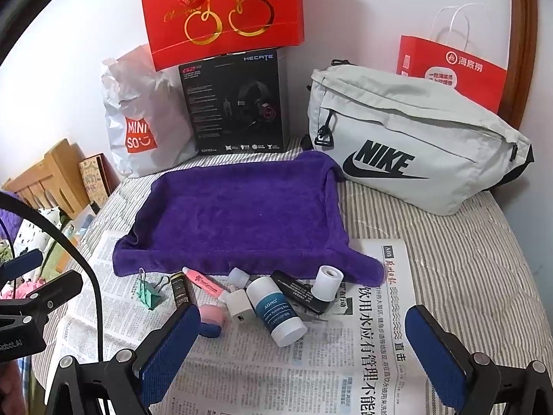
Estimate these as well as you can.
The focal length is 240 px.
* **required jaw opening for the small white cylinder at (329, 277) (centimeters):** 2.8
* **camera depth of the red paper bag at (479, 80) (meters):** 0.308
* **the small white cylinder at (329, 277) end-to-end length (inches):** 1.6
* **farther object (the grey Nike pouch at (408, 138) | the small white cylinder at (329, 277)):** grey Nike pouch
